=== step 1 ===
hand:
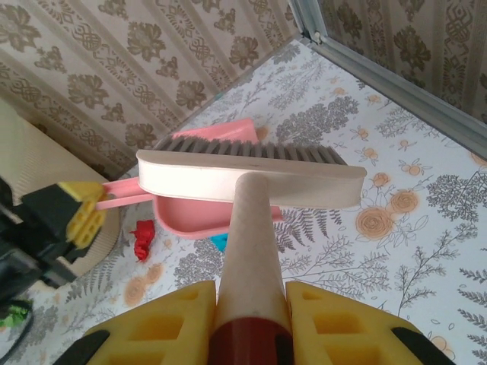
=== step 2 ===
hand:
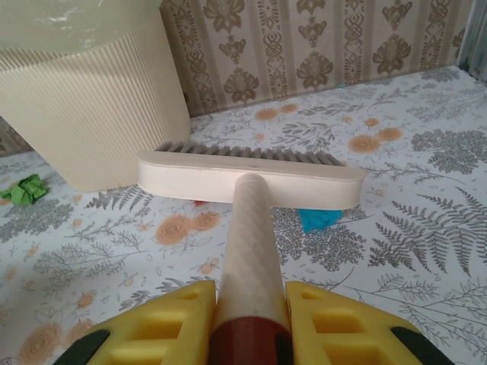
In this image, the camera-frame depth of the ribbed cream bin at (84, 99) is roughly 34 centimetres.
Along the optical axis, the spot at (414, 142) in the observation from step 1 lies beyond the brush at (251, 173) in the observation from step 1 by 19 centimetres.
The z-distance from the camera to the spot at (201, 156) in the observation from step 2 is 20 centimetres.
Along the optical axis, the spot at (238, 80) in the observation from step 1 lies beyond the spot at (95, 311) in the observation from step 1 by 15 centimetres.
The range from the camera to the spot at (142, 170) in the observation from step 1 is 19 centimetres.
